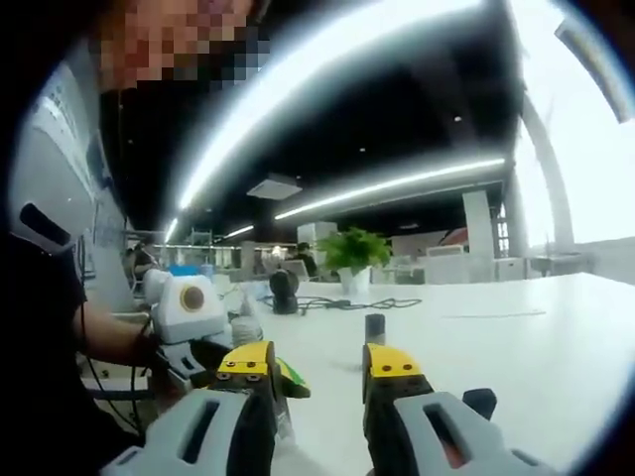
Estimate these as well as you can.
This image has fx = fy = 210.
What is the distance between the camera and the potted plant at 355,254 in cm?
90.7 cm
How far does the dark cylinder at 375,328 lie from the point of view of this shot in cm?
25.8 cm
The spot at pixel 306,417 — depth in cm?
15.1 cm
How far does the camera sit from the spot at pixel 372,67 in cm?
147.6 cm
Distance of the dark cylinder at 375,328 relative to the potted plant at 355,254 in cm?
65.5 cm
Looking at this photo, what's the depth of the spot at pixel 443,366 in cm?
22.1 cm
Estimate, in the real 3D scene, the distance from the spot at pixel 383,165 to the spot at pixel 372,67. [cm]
208.8 cm
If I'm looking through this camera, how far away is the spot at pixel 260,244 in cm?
533.2 cm
